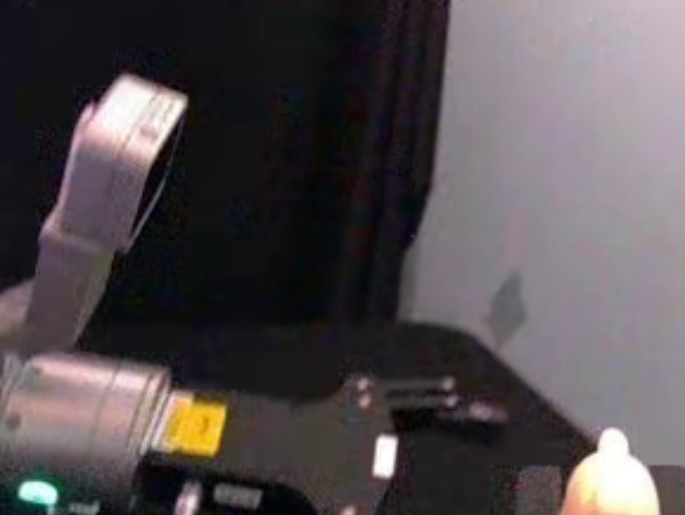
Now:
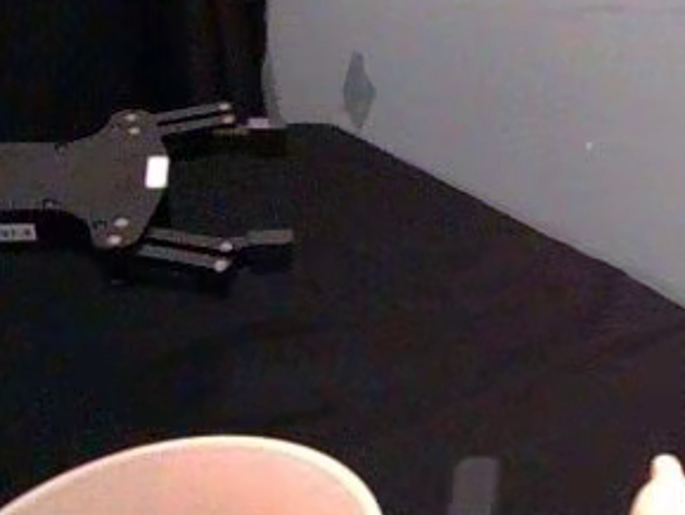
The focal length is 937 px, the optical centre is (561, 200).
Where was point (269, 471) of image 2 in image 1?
out of view
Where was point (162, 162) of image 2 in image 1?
[390, 444]
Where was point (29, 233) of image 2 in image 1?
[253, 500]
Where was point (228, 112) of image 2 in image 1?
[450, 393]
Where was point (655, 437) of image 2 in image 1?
out of view
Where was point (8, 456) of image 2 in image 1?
out of view
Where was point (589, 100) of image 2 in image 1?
out of view
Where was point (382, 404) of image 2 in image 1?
out of view
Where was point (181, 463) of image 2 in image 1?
out of view
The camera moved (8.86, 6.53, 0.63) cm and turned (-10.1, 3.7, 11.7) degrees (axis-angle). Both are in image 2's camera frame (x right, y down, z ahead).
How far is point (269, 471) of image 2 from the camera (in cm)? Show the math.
In image 1: out of view, so can't triangulate
Depth ≈ 32.2 cm
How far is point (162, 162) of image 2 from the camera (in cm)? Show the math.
In image 1: (390, 444)
Lens distortion: small
Without the rotation = (390, 444) rotated by (10.1, -3.7, -11.7) degrees = (369, 311)
Disparity in x = 369 - 162 = 207 px
Pixels from centre = 369 - 561 = -192 px
Depth = (focal length × move right - pixels from centre × move ahead) / disparity = (937 × 8.86 - (-192) × 0.63) / 207 = (8301.82 - (-120.96)) / 207 = 8422.78 / 207 = 40.7 cm
